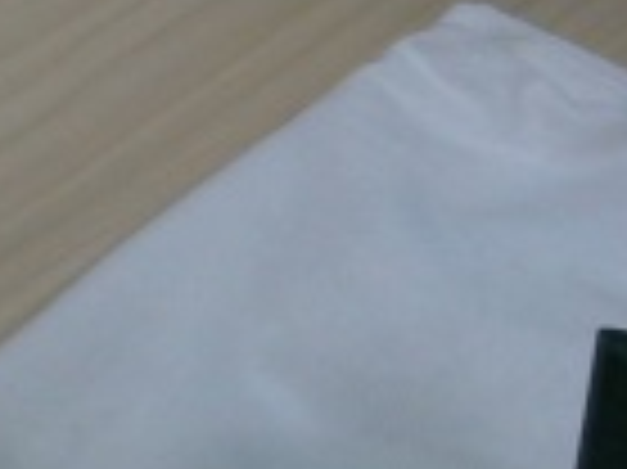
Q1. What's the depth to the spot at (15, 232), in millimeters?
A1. about 199 millimeters

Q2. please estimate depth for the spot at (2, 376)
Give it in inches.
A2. about 6.2 inches

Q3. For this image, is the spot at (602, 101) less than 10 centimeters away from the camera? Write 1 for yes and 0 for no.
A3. 0

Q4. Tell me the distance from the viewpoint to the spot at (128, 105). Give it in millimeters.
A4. about 225 millimeters

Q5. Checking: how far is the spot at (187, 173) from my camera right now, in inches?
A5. about 8.4 inches

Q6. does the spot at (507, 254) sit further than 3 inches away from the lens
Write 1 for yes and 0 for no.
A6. 1

